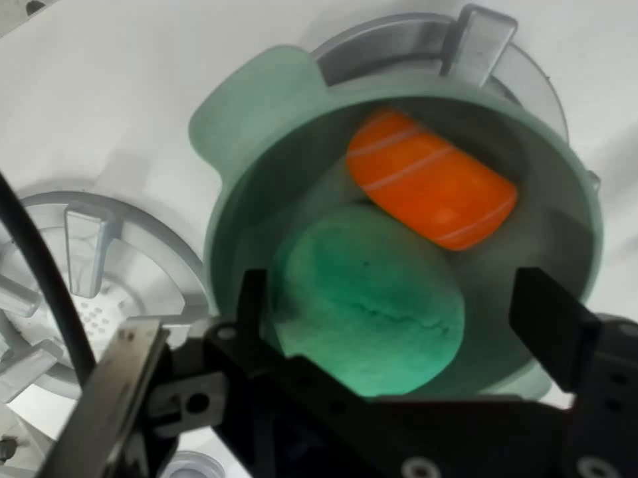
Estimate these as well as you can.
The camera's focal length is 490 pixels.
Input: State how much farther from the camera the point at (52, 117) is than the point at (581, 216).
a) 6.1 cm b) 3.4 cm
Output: a
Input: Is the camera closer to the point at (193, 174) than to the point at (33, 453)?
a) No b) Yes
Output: b
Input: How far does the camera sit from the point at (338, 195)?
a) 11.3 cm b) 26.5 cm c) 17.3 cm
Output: c
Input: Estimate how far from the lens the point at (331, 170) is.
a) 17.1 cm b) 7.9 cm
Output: a
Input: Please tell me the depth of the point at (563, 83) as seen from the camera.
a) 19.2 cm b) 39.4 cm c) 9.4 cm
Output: a
